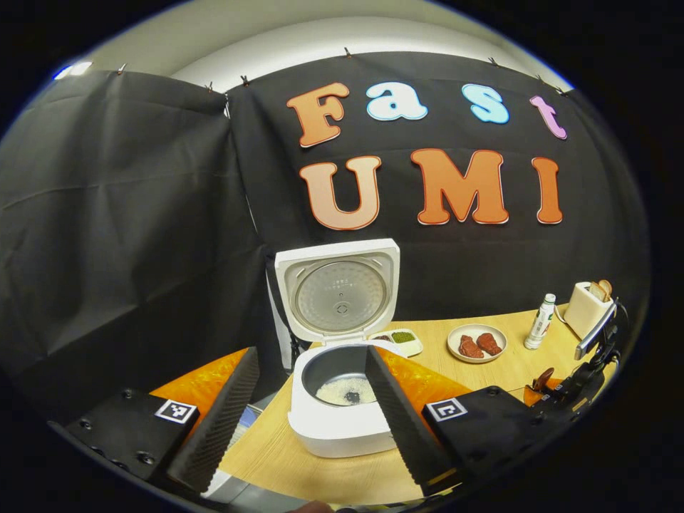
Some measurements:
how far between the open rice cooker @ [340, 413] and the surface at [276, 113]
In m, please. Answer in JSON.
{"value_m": 1.218}

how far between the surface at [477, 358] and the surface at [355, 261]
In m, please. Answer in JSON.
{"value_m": 0.485}

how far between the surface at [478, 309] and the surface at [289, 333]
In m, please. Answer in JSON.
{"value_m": 0.943}

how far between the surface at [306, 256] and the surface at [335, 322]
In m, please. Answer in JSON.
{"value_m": 0.197}

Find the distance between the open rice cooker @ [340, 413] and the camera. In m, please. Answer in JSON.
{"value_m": 0.279}

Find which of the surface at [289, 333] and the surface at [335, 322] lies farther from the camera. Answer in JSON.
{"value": "surface at [289, 333]"}

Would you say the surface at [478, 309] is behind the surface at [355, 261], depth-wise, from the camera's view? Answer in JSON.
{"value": true}

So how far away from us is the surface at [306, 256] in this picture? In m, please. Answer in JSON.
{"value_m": 0.408}

